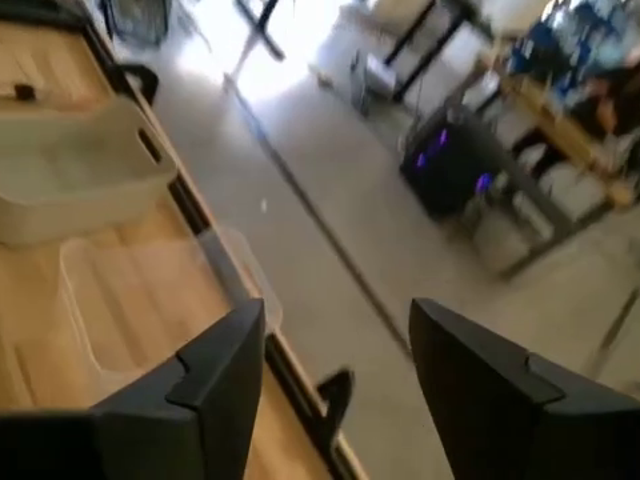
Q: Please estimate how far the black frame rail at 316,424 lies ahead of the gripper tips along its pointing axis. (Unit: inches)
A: 11.0 inches
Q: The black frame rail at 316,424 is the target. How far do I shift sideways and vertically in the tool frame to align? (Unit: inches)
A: right 0.2 inches; down 11.9 inches
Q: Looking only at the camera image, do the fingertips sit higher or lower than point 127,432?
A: higher
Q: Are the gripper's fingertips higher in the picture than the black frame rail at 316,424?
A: yes
